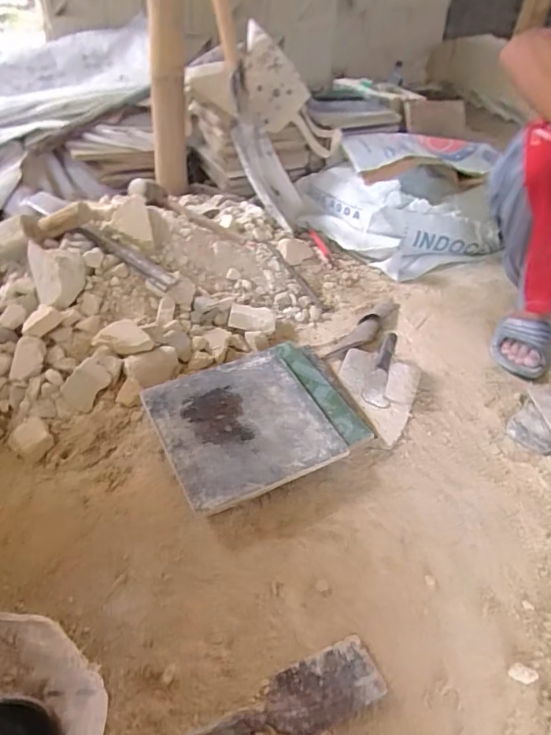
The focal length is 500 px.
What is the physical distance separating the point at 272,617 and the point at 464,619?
234mm

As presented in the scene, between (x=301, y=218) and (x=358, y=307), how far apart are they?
0.374 metres

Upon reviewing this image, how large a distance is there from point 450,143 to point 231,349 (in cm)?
98.5

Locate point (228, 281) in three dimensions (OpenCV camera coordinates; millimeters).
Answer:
(-102, -188, 1093)

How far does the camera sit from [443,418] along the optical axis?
34.71 inches

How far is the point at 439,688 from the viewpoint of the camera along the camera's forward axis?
549 mm

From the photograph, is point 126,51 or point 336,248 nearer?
point 336,248

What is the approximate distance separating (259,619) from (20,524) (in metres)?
0.368

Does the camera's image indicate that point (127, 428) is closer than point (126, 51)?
Yes

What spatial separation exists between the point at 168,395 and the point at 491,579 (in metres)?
0.536

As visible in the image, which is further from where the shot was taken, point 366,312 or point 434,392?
point 366,312

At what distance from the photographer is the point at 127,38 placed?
5.051ft

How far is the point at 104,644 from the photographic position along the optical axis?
1.929 feet

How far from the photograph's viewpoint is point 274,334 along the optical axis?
3.359 feet

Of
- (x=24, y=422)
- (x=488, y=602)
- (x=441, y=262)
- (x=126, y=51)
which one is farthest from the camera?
(x=126, y=51)

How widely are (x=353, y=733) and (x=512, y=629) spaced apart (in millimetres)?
228

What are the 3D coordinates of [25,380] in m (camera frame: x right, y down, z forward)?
(-0.435, 0.023, 0.872)

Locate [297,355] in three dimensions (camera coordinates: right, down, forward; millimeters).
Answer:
(40, -23, 930)

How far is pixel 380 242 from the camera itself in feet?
4.022

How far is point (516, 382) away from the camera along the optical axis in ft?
3.076

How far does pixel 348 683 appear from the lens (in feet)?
1.801

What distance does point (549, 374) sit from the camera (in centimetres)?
95.7

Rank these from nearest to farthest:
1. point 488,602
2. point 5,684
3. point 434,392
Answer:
point 5,684, point 488,602, point 434,392
